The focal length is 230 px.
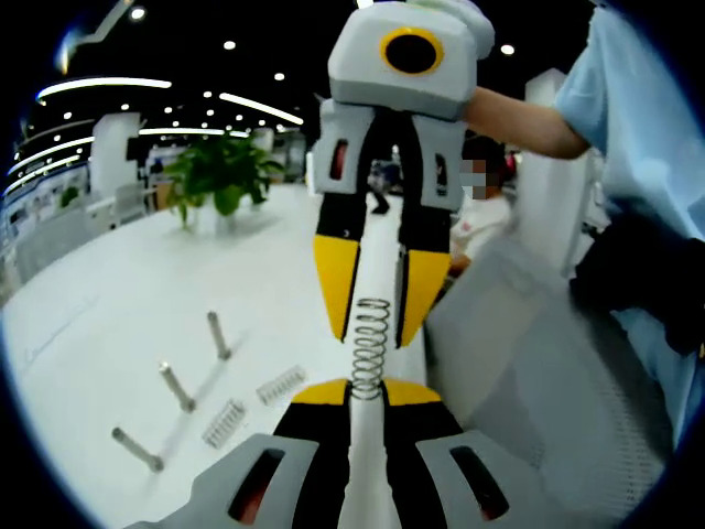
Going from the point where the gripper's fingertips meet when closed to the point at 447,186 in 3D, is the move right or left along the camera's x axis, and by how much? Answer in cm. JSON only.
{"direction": "right", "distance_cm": 4.2}

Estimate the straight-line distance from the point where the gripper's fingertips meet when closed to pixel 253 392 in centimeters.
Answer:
14.1

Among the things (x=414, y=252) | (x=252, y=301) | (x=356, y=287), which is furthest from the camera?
(x=356, y=287)

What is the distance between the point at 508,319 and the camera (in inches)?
7.88

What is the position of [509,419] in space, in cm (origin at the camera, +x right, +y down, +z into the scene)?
(12.7, 12.7, 13.8)

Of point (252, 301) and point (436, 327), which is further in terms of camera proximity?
point (252, 301)

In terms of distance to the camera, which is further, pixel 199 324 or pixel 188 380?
pixel 199 324

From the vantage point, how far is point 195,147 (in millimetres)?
457

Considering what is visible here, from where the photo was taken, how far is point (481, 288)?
0.836ft

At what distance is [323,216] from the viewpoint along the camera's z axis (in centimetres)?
10.7

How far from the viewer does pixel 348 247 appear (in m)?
0.104

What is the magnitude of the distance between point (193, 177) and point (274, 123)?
5.613m

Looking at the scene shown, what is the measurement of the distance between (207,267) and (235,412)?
0.335 m

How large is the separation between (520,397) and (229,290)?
1.339ft

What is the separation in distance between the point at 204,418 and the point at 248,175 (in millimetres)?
578

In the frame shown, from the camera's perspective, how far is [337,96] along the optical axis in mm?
103

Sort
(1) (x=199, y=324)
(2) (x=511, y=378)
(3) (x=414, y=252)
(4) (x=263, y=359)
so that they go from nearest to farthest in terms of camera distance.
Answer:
(3) (x=414, y=252) → (2) (x=511, y=378) → (4) (x=263, y=359) → (1) (x=199, y=324)

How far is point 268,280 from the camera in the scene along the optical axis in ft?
1.262

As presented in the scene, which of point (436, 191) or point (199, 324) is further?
point (199, 324)

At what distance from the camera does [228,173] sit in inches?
19.08

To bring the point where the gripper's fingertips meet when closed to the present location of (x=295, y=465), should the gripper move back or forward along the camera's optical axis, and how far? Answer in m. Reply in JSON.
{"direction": "back", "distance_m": 0.072}

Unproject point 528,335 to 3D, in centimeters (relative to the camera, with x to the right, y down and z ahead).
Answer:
(15.7, 6.1, 17.0)

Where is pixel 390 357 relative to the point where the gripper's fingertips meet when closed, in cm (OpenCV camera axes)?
(3.2, 4.3, 14.2)

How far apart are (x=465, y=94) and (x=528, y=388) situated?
220 mm

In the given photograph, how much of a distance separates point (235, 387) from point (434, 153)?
0.832 ft

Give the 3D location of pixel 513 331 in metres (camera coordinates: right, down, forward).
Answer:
(0.151, 0.060, 0.187)

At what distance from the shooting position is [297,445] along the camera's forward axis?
0.165ft
